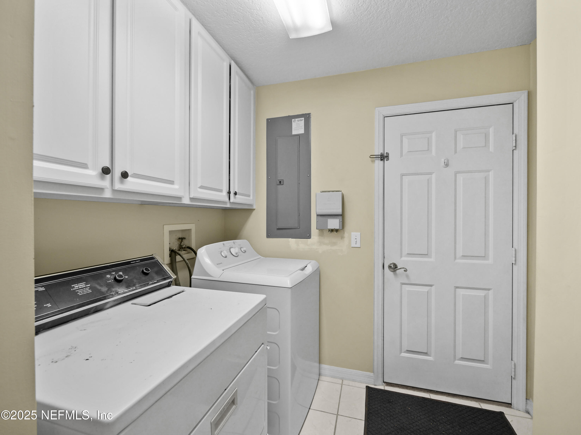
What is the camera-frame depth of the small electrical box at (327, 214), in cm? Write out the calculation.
Edges: (329, 191), (330, 232)
True size across the view ≈ 32.5 cm
Apparent size = √((330 - 329)² + (232 - 191)²) = 41 px
Focal length ≈ 230 px
Depth = focal length × true size / apparent size = 230 × 32.5 / 41 = 182.3 cm
